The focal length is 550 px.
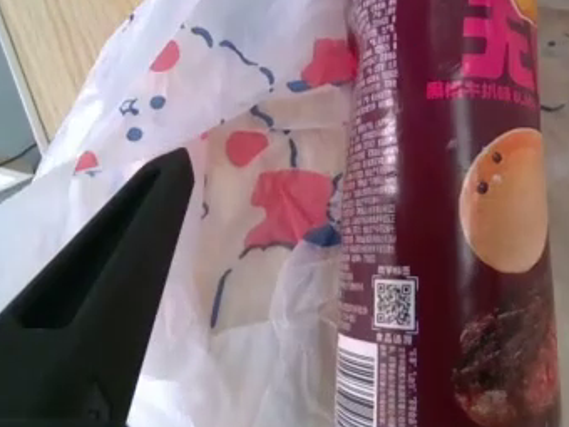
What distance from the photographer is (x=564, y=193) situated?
0.17 meters

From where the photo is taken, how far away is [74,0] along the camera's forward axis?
9.18 inches

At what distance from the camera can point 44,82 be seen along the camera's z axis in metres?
0.23

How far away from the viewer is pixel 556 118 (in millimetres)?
174

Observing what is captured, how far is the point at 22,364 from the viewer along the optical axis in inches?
2.90

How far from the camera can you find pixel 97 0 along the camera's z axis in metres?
0.23

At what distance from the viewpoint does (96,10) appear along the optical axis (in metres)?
0.23
